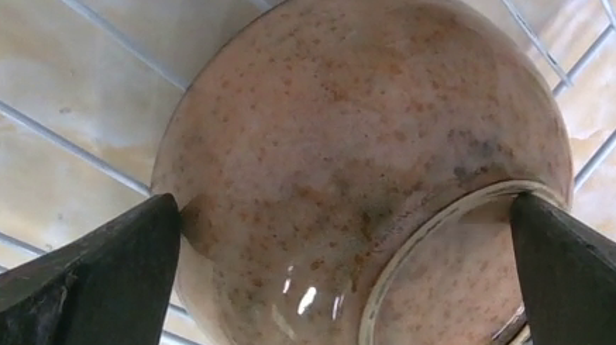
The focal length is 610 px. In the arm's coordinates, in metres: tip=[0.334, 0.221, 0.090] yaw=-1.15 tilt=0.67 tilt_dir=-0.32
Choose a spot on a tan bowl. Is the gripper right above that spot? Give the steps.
Tan bowl: at (364, 128)
Where the gripper would land: (346, 206)
Offset right in the picture ≈ -0.002 m
Offset up in the picture ≈ 0.025 m
Picture right, in the arm's axes = (cos(yaw), sin(yaw)) = (cos(-1.15), sin(-1.15)) = (0.408, -0.913)
Picture up, in the arm's axes = (-sin(yaw), cos(yaw)) = (0.913, 0.408)
Move = offset right × picture right + offset up × picture up = -0.002 × (0.408, -0.913) + 0.025 × (0.913, 0.408) = (0.022, 0.012) m
Goal = tip + move = (0.334, 0.221) + (0.022, 0.012) = (0.356, 0.233) m
Length of the move = √(0.022² + 0.012²) = 0.025 m
Lined up (within 0.02 m)? 0.025 ≥ 0.02, so no
